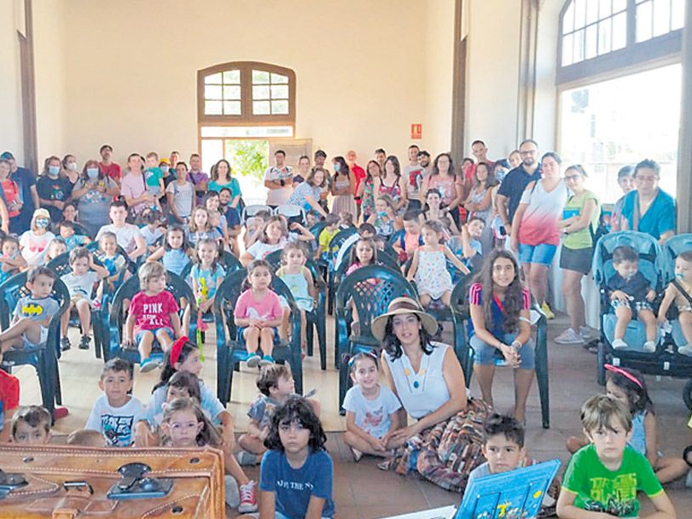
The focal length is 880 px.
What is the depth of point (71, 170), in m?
10.336
